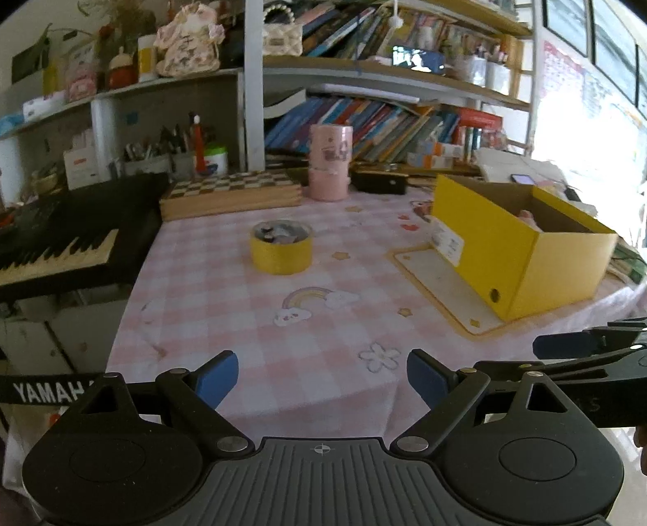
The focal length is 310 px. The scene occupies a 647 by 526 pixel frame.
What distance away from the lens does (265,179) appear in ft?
2.122

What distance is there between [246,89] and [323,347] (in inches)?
23.95

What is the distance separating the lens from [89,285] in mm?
407

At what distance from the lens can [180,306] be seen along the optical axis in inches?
13.25

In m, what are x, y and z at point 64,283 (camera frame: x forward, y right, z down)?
(0.390, -0.447, 0.027)

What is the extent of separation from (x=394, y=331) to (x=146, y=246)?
1.394 ft

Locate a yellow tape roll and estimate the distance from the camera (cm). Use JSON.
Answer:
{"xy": [281, 250], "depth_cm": 39.1}

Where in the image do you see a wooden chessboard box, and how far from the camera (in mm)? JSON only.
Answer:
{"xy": [232, 193], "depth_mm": 584}

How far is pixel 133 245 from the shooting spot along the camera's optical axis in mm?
444

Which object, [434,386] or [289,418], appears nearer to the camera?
[434,386]

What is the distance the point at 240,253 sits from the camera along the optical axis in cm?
45.3

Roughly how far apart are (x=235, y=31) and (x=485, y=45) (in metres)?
0.790

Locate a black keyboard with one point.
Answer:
[55,242]

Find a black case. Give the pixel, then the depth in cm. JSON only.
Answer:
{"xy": [380, 183], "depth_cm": 72.6}

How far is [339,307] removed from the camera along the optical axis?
1.144 ft

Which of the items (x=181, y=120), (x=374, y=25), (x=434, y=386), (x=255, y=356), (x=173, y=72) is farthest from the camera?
(x=181, y=120)

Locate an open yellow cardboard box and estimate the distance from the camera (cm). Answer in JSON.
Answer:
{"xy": [524, 247], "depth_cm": 28.6}

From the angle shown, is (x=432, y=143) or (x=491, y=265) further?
(x=432, y=143)

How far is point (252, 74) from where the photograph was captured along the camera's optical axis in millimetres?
600

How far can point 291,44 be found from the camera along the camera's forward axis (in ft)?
1.980

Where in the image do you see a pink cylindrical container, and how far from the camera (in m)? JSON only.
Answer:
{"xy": [330, 160], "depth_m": 0.624}

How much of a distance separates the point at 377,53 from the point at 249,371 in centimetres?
86.3

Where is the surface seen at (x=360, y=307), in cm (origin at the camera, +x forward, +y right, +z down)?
(35.0, 4.3, 5.1)
